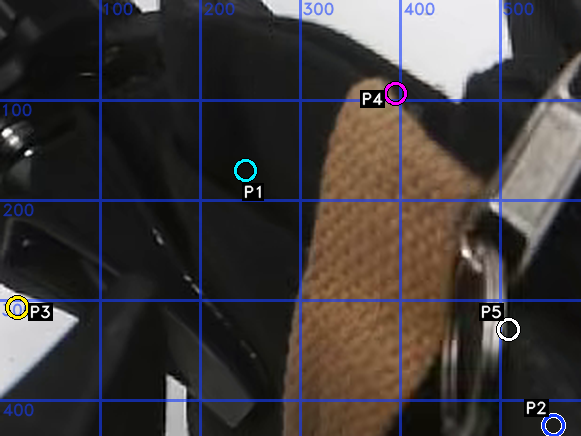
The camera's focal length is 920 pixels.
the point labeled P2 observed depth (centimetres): 8.5
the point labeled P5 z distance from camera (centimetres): 10.1
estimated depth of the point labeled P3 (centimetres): 38.0
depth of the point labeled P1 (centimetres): 18.4
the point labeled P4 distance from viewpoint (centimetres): 15.5
